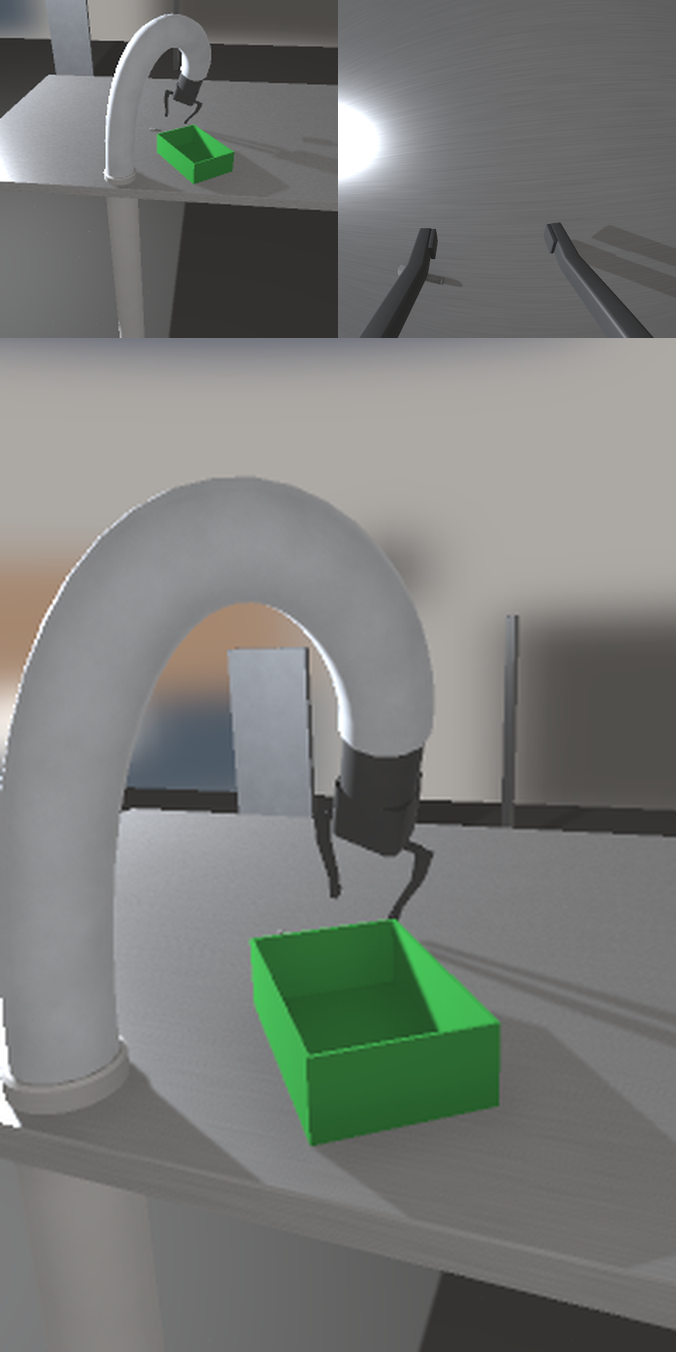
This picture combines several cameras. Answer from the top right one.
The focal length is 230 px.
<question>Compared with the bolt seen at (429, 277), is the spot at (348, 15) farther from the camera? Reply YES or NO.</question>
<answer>YES</answer>
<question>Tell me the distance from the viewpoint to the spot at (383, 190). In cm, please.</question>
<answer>16.8cm</answer>
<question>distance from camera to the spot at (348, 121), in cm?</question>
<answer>17.5cm</answer>
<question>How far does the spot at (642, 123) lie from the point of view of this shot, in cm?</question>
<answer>13.5cm</answer>
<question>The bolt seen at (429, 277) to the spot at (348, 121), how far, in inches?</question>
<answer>6.2in</answer>
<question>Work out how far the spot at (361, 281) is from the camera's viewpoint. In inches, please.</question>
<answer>6.9in</answer>
